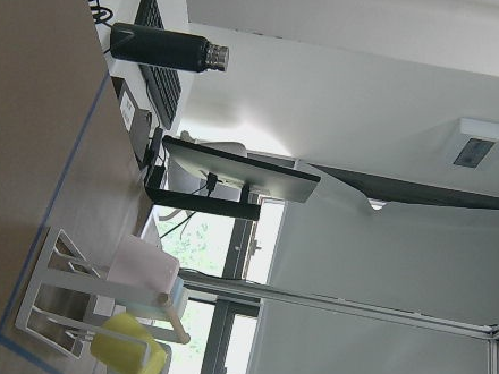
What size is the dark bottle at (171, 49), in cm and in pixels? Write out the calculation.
Real span ≈ 22.7 cm
Edge pixels: (111, 39), (227, 59)
Apparent span = sqrt((227 - 111)^2 + (59 - 39)^2) = 118 px
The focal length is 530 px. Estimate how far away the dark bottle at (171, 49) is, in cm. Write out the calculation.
Depth = focal length * real span / apparent span = 530 * 22.7 / 118 = 102.0 cm
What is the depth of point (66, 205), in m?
0.714
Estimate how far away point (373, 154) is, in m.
2.938
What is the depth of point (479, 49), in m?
2.293
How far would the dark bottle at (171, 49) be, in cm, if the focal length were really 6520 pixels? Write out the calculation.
Depth = focal length * real span / apparent span = 6520 * 22.7 / 118 = 1254.3 cm
